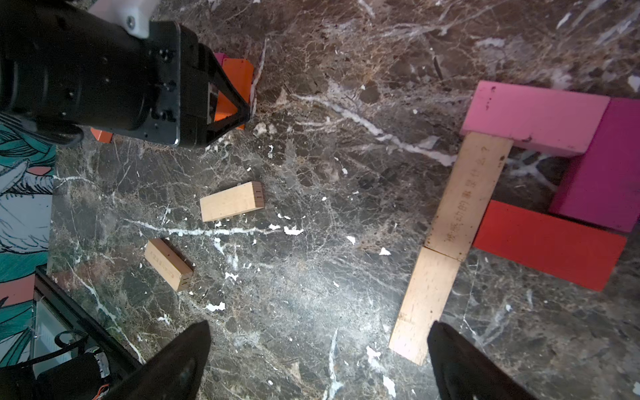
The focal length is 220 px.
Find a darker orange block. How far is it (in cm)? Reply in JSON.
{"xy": [561, 247], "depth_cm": 12.4}
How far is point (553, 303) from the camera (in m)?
0.138
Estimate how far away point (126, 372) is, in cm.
33.0
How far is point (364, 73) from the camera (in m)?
0.184
